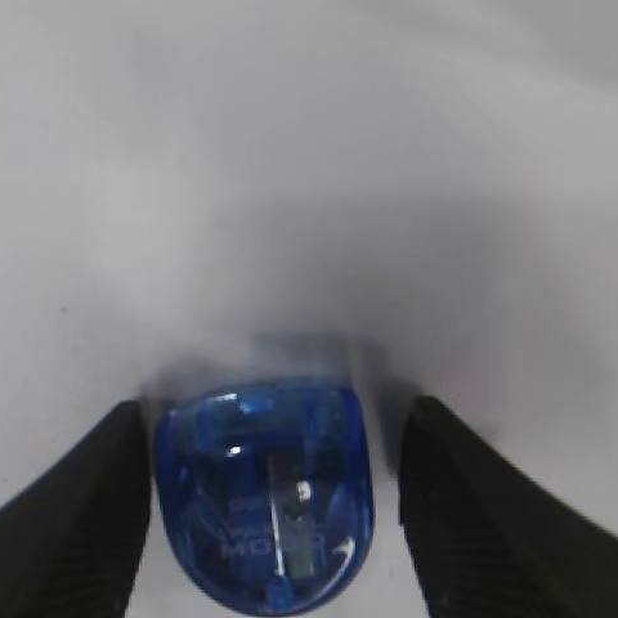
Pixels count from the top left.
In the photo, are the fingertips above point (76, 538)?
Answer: yes
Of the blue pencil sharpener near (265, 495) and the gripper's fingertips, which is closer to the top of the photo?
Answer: the gripper's fingertips
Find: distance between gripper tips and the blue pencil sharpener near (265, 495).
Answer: about 1.9cm
